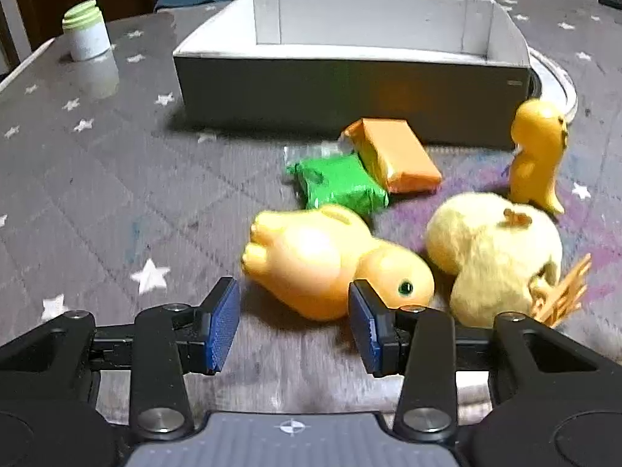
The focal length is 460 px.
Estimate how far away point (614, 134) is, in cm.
33.4
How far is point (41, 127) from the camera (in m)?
0.447
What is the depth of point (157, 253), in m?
0.281
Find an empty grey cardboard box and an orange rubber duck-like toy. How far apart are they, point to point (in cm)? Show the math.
Empty grey cardboard box: pixel (352, 81), depth: about 33.0 cm
Orange rubber duck-like toy: pixel (334, 262), depth: about 21.1 cm
Gap across the image: about 11.3 cm
Depth gap = 33.0 - 21.1 = 11.9 cm
Straight-line distance = sqrt(gap across the image^2 + depth gap^2) = sqrt(11.3^2 + 11.9^2) = 16.4 cm
